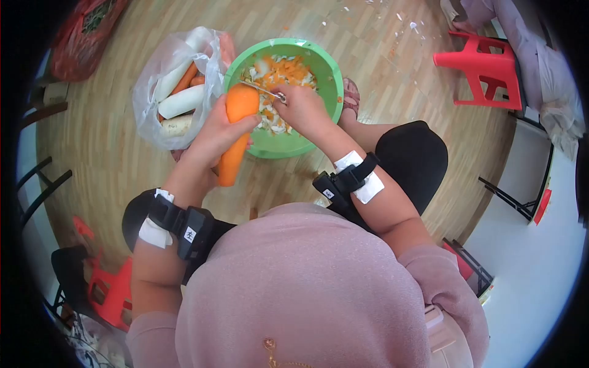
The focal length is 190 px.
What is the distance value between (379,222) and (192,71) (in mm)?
631

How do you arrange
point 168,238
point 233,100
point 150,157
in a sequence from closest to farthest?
point 168,238 < point 233,100 < point 150,157

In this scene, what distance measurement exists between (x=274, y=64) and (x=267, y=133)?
22.7 cm

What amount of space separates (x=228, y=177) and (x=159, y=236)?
0.146 meters

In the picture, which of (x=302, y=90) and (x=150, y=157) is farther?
(x=150, y=157)

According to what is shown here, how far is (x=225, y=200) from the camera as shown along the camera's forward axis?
0.675m

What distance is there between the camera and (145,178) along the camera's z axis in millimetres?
544

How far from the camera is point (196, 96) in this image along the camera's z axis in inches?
17.08

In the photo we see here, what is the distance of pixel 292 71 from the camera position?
525mm

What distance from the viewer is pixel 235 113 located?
0.802ft

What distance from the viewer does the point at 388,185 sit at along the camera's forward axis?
0.265 m

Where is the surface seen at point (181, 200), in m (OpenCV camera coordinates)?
(-0.156, 0.025, 0.201)

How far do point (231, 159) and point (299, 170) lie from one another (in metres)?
0.446

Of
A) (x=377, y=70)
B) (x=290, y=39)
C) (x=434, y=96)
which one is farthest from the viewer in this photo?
(x=434, y=96)

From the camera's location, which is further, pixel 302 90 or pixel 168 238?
pixel 302 90

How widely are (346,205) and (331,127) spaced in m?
0.132

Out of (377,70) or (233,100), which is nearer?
(233,100)

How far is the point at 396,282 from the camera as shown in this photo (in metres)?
0.135

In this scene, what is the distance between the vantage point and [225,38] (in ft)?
1.325

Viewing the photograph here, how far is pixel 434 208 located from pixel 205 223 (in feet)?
4.565

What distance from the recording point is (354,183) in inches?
10.79

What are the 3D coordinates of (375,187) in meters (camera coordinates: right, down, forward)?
(0.102, 0.009, 0.259)

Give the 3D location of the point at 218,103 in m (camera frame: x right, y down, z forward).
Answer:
(-0.131, -0.118, 0.248)
